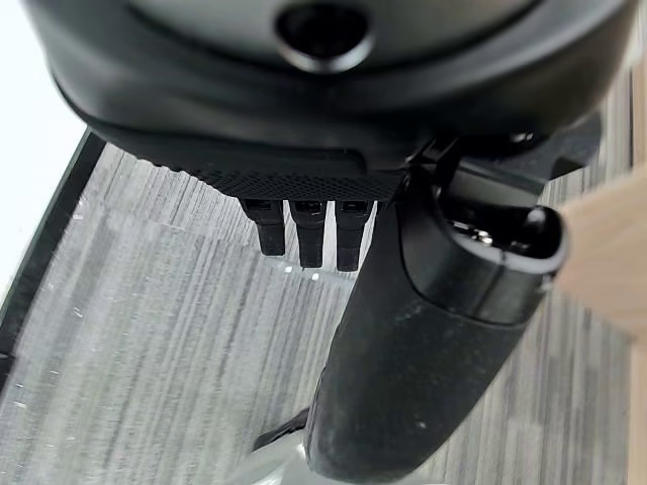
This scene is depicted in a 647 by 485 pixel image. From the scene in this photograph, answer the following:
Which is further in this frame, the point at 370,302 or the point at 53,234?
the point at 53,234

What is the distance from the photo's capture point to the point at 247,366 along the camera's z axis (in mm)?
470

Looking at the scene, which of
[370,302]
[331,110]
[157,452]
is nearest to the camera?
[331,110]

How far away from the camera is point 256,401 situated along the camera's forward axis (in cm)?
46.4

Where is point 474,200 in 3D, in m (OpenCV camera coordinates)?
(0.027, -0.011, 0.061)

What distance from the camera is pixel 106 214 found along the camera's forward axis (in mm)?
469

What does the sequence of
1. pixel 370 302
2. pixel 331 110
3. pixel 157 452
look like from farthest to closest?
1. pixel 157 452
2. pixel 370 302
3. pixel 331 110

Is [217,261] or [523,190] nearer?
[523,190]

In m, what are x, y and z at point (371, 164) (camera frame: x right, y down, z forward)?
(0.007, -0.018, 0.062)

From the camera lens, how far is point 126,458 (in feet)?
1.39

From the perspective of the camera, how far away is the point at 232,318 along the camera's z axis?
0.48 m

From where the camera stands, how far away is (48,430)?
1.355ft

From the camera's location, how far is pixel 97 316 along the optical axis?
445 mm

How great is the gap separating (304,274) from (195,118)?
466mm

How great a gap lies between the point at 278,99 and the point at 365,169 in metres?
0.02

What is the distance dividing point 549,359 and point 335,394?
0.63 meters

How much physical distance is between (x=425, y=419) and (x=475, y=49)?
0.08 metres

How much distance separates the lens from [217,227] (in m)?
0.50

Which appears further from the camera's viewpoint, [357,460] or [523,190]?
[357,460]

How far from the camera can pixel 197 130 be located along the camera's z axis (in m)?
0.05

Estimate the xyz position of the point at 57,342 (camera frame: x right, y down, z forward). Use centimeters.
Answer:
(-39.6, 12.3, 43.1)

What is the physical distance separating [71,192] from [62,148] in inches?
2.73
